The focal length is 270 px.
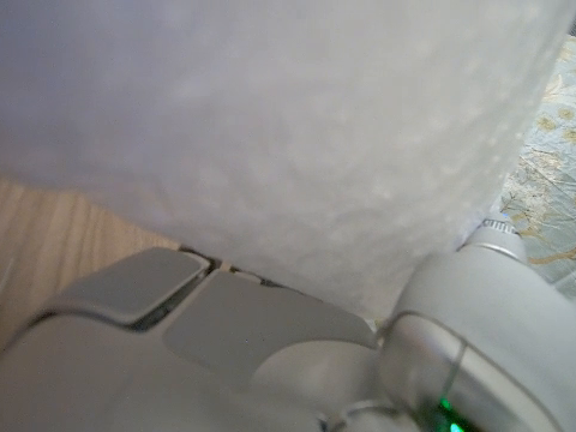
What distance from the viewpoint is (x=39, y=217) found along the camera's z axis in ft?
0.476

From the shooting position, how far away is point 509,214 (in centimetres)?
44.2

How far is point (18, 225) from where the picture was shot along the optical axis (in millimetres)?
134

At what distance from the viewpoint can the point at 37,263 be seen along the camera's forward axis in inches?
5.17

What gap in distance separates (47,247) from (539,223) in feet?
2.009

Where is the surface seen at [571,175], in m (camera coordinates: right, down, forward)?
(0.499, -0.065, 0.429)

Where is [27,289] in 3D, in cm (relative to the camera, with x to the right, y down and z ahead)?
(-10.9, 2.9, 12.1)

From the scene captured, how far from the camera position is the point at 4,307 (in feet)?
0.363

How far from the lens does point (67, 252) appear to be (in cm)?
14.8

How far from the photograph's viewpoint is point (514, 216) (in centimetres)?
43.8

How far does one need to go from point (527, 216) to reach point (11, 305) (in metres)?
0.613

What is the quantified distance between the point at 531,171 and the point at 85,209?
2.097 ft

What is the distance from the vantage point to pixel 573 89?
50.9cm

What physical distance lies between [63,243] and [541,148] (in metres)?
0.687

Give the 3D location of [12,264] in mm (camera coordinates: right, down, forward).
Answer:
(-115, 19, 122)

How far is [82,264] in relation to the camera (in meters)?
0.151

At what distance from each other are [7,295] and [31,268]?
0.016 m

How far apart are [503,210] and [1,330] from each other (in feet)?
1.974
